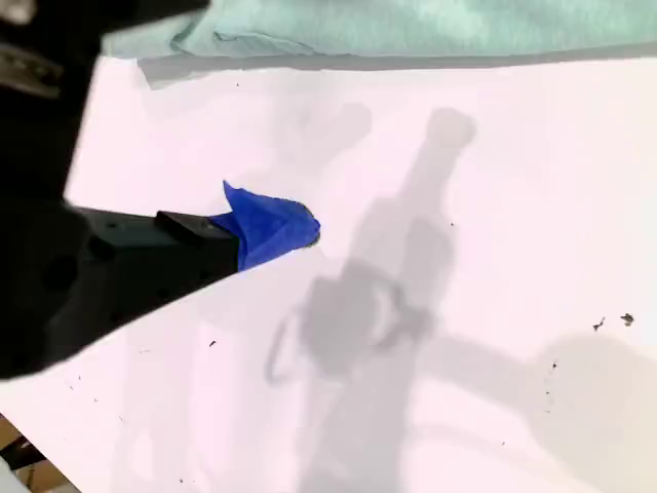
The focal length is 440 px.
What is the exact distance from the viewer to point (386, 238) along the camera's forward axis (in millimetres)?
167

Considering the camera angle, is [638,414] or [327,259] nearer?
[638,414]

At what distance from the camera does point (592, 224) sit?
13.1 centimetres

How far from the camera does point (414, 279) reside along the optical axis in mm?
159

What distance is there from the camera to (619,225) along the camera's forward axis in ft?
0.419

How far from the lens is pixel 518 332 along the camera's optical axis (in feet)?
0.454

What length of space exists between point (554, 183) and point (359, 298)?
8.1cm

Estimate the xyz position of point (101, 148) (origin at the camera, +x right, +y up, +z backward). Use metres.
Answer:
(-0.154, 0.061, -0.278)

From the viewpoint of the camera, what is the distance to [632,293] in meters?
0.124

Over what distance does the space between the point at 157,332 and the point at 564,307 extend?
19.3cm

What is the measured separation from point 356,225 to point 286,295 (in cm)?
4.6

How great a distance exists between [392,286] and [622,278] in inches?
2.81

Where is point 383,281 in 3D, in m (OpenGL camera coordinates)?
(0.012, -0.018, -0.166)

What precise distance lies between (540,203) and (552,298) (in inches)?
1.27

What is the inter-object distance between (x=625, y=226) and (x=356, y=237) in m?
0.089

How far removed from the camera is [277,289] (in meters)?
0.192

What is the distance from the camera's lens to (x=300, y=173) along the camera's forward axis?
0.193 m

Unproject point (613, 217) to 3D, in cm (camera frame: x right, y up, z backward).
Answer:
(7.5, 0.6, -12.9)

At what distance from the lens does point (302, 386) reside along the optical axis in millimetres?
179
